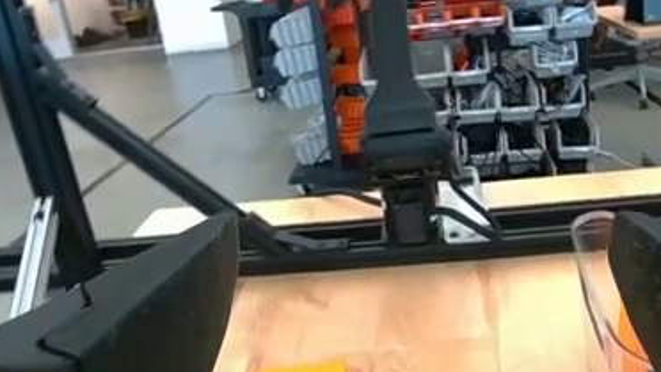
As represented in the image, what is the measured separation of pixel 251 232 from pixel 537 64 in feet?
5.593

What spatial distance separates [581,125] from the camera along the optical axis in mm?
2095

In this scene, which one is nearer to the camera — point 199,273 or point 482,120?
point 199,273

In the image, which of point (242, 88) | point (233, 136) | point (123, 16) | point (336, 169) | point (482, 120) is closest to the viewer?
point (482, 120)

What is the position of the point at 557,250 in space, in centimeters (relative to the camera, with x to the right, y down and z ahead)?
(22.6, 6.3, 56.3)

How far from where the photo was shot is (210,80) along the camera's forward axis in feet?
15.494

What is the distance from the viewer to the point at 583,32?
1.941 metres

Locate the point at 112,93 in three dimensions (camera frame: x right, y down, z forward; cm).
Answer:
(-175.3, -75.6, 470.0)

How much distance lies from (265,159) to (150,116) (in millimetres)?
1246

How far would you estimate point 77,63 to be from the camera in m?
5.140

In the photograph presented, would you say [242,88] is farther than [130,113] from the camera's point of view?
Yes

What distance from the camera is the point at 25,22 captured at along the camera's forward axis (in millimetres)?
543

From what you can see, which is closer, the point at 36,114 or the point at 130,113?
the point at 36,114

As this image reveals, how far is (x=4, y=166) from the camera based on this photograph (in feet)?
11.619

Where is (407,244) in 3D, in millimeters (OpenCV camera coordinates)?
(80, 59, 588)

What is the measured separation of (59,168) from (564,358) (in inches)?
19.67

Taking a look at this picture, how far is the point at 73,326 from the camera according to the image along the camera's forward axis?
2.63 inches

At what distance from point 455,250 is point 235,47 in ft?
15.992

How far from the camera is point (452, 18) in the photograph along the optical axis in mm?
2032

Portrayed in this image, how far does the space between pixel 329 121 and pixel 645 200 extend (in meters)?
2.111

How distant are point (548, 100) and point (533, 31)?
0.272 metres

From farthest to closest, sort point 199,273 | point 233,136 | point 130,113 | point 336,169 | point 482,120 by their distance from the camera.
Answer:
point 130,113
point 233,136
point 336,169
point 482,120
point 199,273

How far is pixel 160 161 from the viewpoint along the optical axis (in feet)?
1.893
